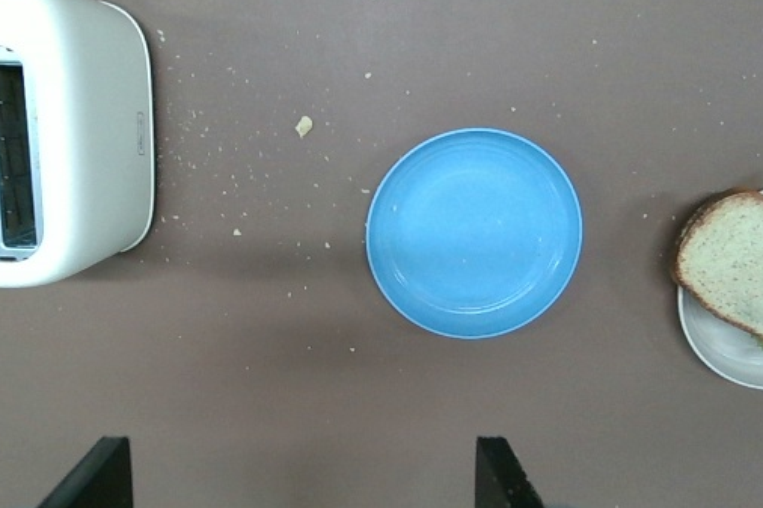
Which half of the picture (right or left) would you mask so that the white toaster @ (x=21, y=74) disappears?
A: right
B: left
B
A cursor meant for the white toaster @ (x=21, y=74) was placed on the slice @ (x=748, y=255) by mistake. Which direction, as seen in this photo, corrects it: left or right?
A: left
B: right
A
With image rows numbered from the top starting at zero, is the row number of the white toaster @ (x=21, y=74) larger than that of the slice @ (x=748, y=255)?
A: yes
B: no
B
